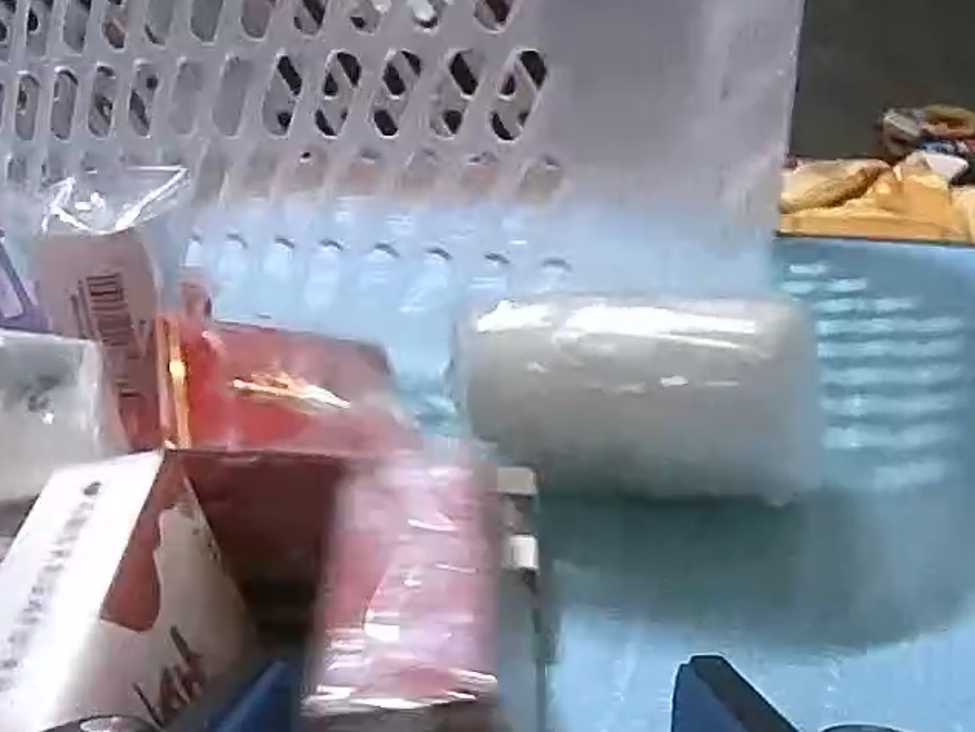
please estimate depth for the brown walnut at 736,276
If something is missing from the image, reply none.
none
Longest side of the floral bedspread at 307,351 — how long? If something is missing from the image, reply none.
none
Point to a blurred red wrapped packet. If something is missing from the image, reply none.
413,611
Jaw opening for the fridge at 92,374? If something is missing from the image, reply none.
none
